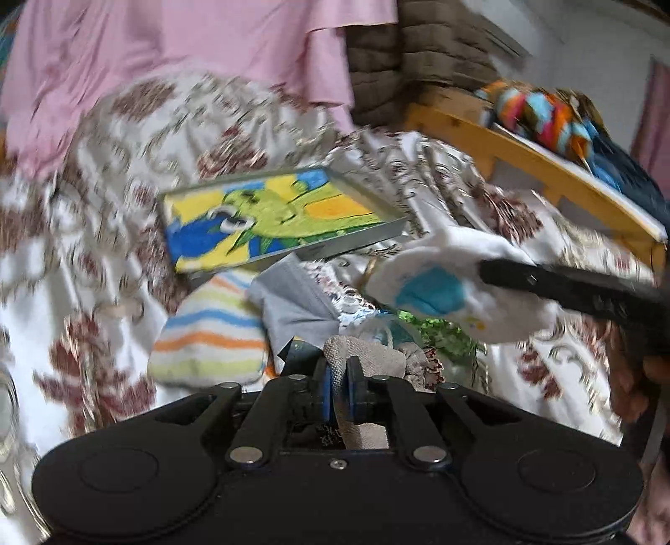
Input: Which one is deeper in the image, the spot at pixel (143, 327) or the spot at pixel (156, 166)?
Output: The spot at pixel (156, 166).
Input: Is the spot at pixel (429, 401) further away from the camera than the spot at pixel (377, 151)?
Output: Nope.
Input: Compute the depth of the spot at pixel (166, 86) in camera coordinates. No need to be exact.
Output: 20 inches.
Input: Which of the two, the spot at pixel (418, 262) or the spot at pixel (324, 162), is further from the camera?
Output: The spot at pixel (324, 162).
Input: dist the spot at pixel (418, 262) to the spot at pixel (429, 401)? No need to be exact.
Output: 6 inches.
